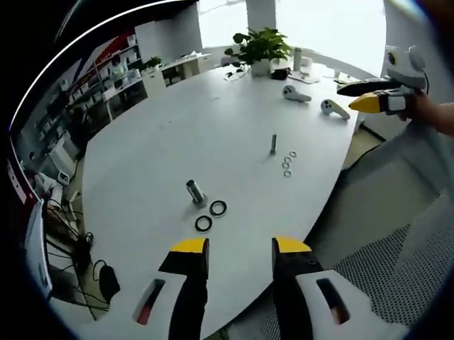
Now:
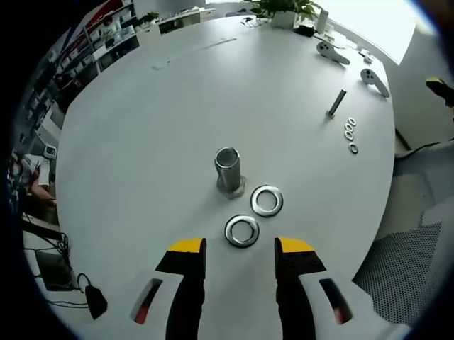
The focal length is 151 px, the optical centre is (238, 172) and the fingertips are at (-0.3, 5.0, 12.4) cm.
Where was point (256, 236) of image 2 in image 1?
[210, 227]
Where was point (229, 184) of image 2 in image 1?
[197, 199]
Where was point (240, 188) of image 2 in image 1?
[203, 202]
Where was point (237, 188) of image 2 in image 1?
[201, 201]
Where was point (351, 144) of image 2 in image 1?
[286, 171]
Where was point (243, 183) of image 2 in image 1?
[206, 199]
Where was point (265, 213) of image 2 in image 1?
[216, 216]
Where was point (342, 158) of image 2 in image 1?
[277, 182]
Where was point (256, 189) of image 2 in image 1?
[212, 202]
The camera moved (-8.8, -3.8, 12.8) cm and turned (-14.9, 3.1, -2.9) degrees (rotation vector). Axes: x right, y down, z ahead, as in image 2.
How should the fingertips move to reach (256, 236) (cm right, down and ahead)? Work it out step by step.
In image 1: (210, 227)
Lens distortion: too large to triangulate
Depth ≈ 14.6 cm
Right of the camera ≈ 1.8 cm
Down from the camera ≈ 6.6 cm
Offset = (right, down, depth) − fingertips = (1.8, 6.6, 14.6) − (-0.3, 5.0, 12.4) = (2.1, 1.6, 2.2) cm
Between the fingers? no
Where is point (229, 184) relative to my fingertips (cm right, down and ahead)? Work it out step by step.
In image 1: (197, 199)
Lens distortion: too large to triangulate
Depth ≈ 13.5 cm
Right of the camera = (x − centre x) × depth ÷ focal length = (229 − 238) × 13.5 ÷ 151 = -0.8 cm
Down from the camera = (y − centre y) × depth ÷ focal length = (184 − 172) × 13.5 ÷ 151 = 1.1 cm
Offset = (right, down, depth) − fingertips = (-0.8, 1.1, 13.5) − (-0.3, 5.0, 12.4) = (-0.5, -3.9, 1.1) cm
Between the fingers? no
